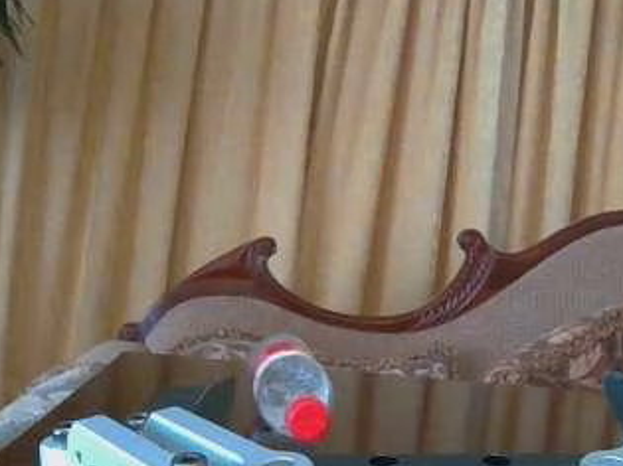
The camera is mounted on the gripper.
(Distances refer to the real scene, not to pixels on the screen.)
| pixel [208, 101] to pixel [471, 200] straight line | 0.9m. |
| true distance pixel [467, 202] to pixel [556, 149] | 0.4m. |
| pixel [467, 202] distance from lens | 2.6m. |
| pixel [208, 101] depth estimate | 2.6m. |
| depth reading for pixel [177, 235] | 2.6m. |
